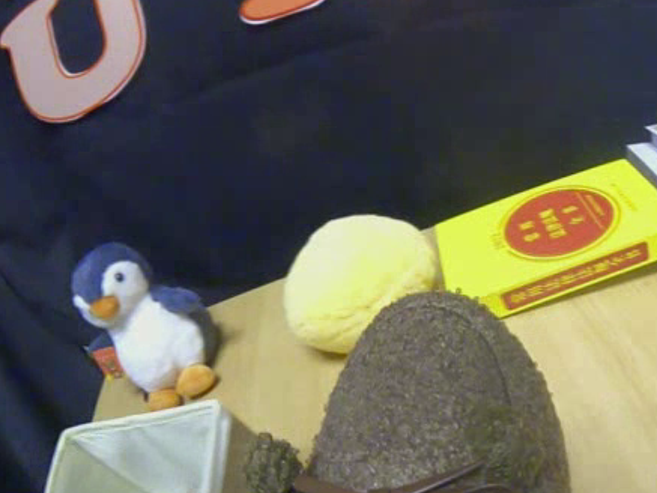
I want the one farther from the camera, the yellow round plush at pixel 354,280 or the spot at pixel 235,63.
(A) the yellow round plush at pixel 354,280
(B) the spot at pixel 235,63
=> (B)
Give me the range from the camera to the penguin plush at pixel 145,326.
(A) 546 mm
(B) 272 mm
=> (A)
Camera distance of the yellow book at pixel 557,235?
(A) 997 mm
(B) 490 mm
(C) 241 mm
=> (B)
